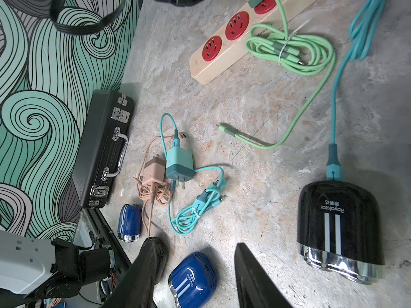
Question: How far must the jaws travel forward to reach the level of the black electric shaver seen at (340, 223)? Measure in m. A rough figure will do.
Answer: 0.04 meters

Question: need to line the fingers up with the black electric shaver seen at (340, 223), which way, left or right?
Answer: right

